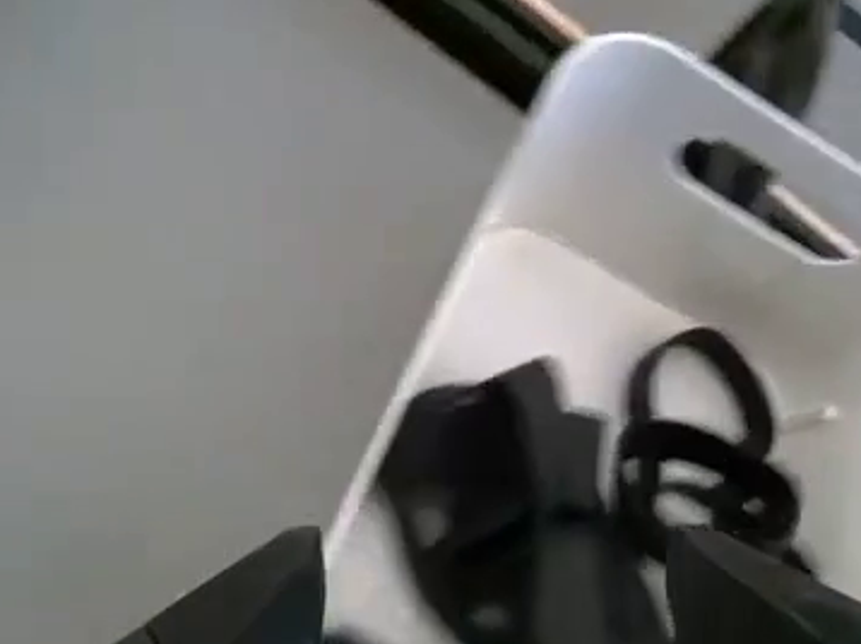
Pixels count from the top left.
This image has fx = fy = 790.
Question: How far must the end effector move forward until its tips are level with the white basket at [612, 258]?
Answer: ~15.5 cm

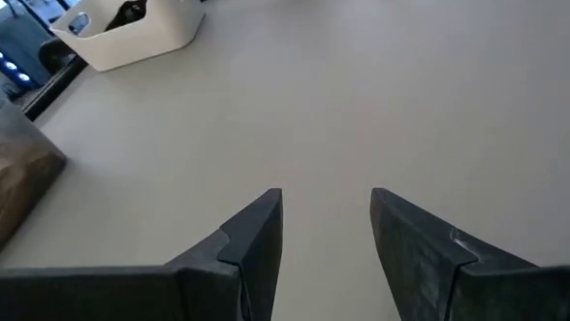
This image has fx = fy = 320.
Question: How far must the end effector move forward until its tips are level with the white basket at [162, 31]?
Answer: ~37.2 cm

